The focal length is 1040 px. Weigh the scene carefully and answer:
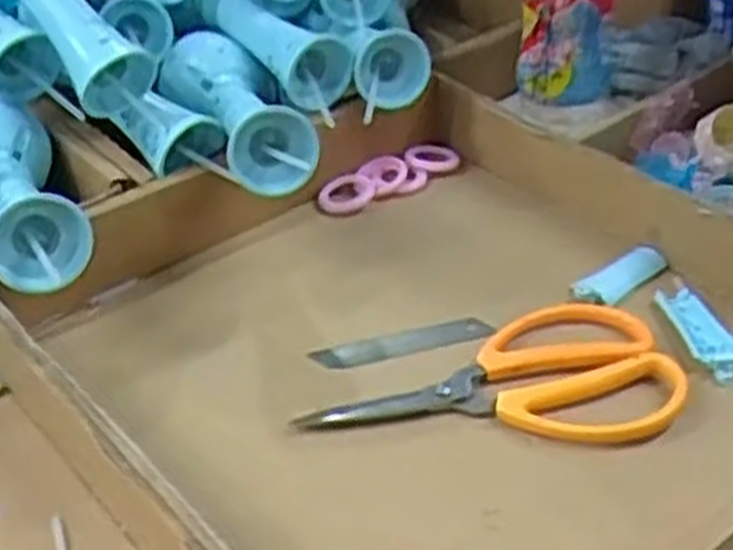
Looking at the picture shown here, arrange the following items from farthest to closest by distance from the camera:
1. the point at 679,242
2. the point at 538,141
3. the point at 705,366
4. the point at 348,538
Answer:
the point at 538,141 > the point at 679,242 > the point at 705,366 > the point at 348,538

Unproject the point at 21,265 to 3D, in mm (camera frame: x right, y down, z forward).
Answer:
(-170, -4, 515)

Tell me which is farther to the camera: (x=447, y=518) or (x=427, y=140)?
(x=427, y=140)

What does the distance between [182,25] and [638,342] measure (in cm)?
39.1

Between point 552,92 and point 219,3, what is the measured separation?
0.23m

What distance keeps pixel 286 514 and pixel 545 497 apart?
117mm

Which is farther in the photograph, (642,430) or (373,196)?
(373,196)

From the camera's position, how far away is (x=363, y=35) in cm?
68.3

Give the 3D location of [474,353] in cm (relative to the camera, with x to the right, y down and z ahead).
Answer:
(5.6, 4.1, 54.8)

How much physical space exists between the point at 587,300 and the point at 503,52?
0.746 ft

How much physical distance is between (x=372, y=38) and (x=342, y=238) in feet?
0.44

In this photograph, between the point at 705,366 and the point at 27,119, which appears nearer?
the point at 705,366

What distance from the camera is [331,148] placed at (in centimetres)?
67.3

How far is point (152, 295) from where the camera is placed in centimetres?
60.8

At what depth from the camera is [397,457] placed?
0.49 metres

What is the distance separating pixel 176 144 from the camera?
631mm

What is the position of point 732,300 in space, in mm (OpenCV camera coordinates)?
(206, 15, 587)

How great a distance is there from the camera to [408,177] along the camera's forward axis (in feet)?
2.26

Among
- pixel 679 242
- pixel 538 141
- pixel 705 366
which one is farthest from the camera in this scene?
pixel 538 141

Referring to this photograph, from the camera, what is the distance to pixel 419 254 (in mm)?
644

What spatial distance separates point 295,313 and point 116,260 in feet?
0.38

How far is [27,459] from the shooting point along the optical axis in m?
0.50

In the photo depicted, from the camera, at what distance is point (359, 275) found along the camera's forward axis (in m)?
0.63
